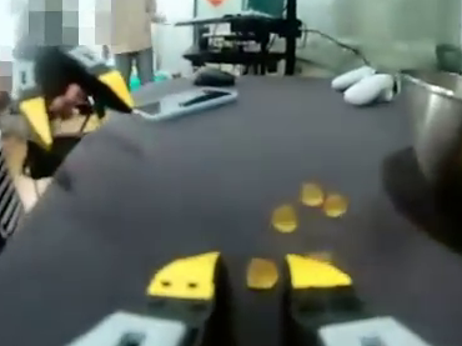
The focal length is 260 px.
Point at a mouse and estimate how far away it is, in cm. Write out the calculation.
Pixel: (209, 76)
Endpoints: (196, 76), (235, 79)
Size in pixels = sqrt((235 - 196)^2 + (79 - 76)^2) = 39 px
Actual size ≈ 8.5 cm
Distance from the camera = focal length * actual size / size in pixels = 260 * 8.5 / 39 = 56.7 cm
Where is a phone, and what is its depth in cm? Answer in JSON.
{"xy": [192, 101], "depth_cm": 38.8}
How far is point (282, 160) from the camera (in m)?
0.231
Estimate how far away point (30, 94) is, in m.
0.154
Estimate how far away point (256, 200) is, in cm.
17.6
